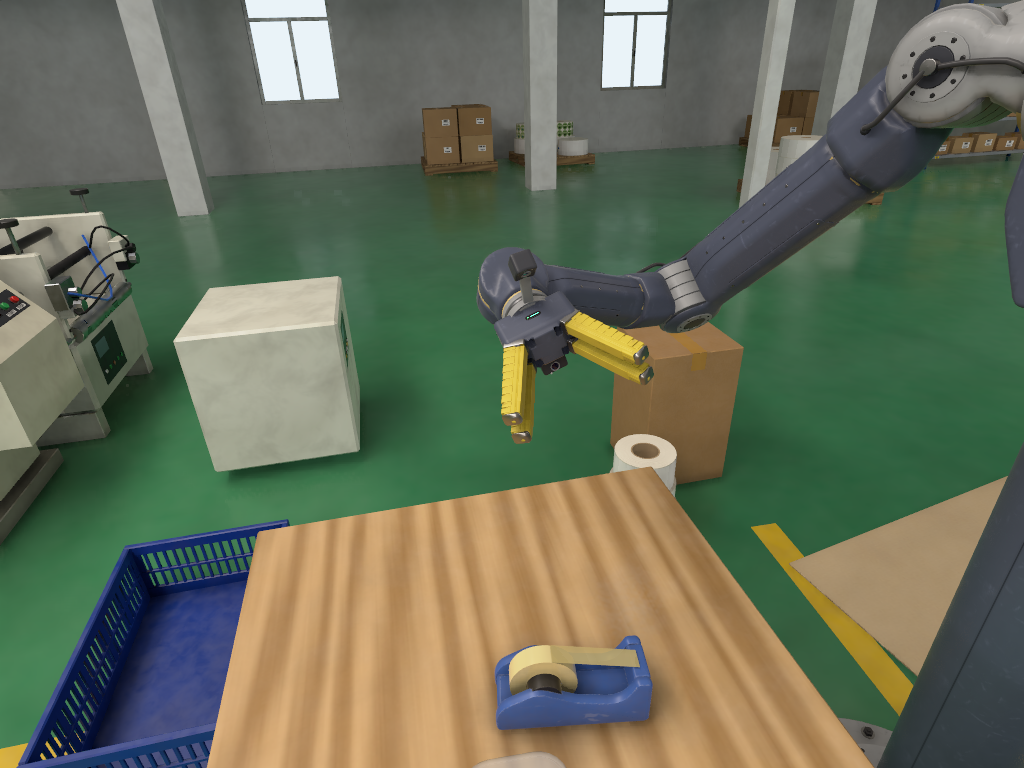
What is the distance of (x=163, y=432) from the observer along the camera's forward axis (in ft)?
8.038

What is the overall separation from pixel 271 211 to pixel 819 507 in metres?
6.051

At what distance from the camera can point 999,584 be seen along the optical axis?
2.281 ft

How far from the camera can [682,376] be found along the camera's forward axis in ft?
6.053

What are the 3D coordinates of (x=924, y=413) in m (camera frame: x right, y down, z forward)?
(1.671, 0.120, 2.413)

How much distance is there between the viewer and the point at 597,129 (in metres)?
9.505

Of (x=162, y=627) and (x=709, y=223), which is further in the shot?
(x=709, y=223)

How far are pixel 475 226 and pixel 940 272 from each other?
358.3 centimetres

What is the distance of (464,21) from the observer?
27.620 feet

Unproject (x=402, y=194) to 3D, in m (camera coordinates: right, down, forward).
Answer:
(-1.277, -2.210, 6.943)

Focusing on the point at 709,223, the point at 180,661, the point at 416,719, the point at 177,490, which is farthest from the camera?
the point at 709,223

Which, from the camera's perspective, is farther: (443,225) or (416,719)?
(443,225)

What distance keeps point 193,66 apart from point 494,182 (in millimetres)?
4409

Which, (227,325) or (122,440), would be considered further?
(122,440)

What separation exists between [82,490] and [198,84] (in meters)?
7.893

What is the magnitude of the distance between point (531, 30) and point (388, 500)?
19.060ft

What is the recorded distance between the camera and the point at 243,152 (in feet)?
28.036

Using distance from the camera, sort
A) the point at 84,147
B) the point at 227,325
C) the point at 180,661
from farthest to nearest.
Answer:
the point at 84,147, the point at 227,325, the point at 180,661

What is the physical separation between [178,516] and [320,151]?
314.51 inches

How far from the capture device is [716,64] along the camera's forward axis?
945.8 cm

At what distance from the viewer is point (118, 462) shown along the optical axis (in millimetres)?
2268

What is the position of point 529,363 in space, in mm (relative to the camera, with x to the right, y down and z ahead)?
(20, -23, 672)

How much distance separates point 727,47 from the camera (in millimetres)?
9378
